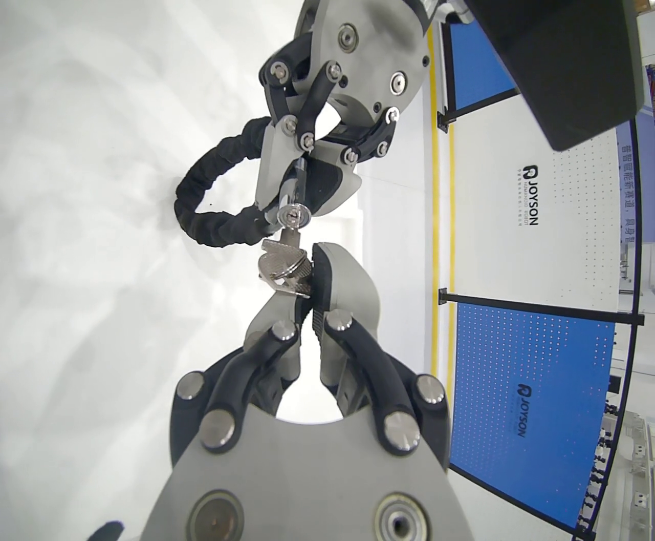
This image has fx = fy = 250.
Q: depth from camera for point column 516, row 101
(A) 3468 mm (B) 1631 mm
A: (B)
Q: the depth at point column 545, row 301?
(A) 1588 mm (B) 945 mm
A: (A)
Q: Please tell me the depth of point column 228, row 133 as seen from the camera.
(A) 254 mm (B) 397 mm
A: (B)
Q: Point column 516, row 101 from point column 545, row 301, distance?
(A) 1435 mm (B) 5123 mm (C) 9681 mm (D) 2711 mm
A: (A)
Q: How far from point column 228, row 133 is point column 426, row 61?
(A) 209 mm (B) 344 mm (C) 568 mm
A: (B)
